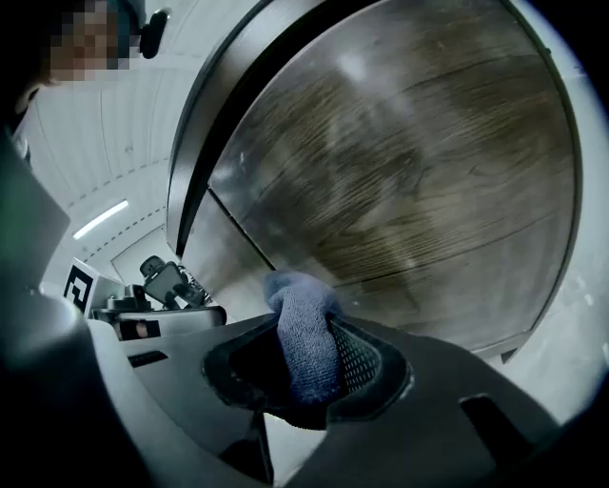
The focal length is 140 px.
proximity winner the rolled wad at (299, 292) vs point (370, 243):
the rolled wad at (299, 292)
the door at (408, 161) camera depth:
3.0 inches
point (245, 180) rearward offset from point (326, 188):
1.0 inches
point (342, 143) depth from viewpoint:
3.4 inches
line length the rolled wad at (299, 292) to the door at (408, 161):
4.6 inches
